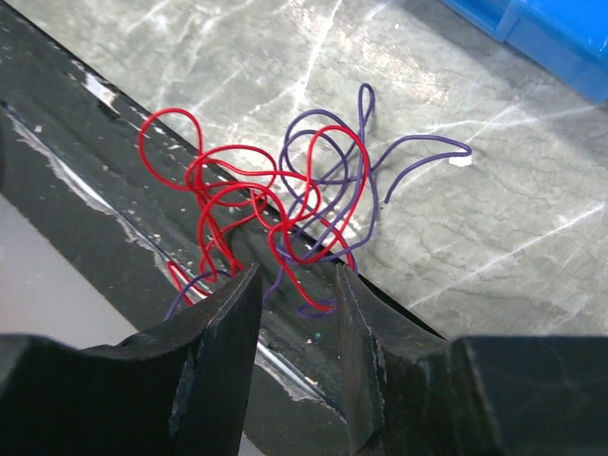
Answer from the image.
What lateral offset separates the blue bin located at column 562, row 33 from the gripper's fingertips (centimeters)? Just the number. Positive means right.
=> 7.7
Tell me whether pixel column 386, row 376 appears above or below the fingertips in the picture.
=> below
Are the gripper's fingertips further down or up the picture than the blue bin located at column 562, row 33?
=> down
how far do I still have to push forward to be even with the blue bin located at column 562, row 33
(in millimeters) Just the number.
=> 29
